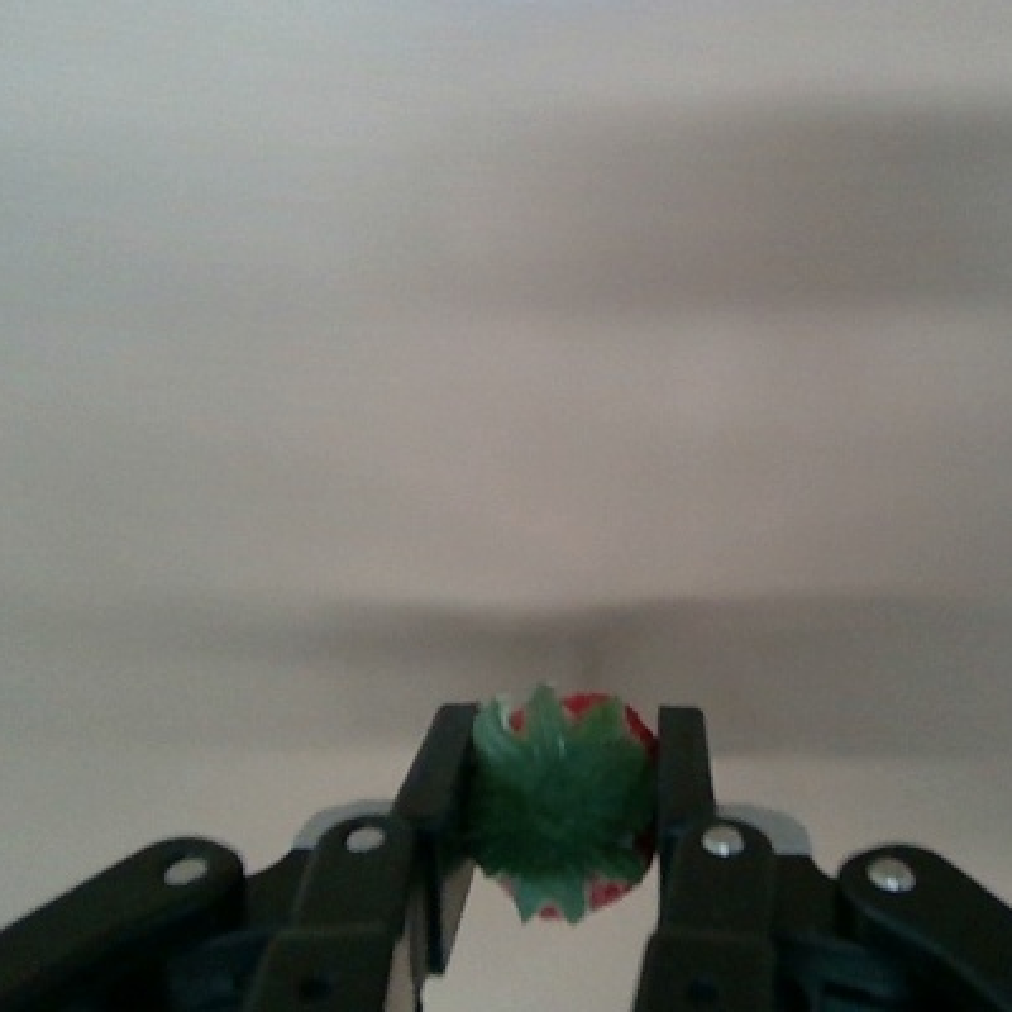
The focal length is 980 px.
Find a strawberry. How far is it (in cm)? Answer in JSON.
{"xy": [562, 785], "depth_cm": 13.8}
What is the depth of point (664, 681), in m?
0.190
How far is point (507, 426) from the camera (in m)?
0.176
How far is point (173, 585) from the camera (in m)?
0.191
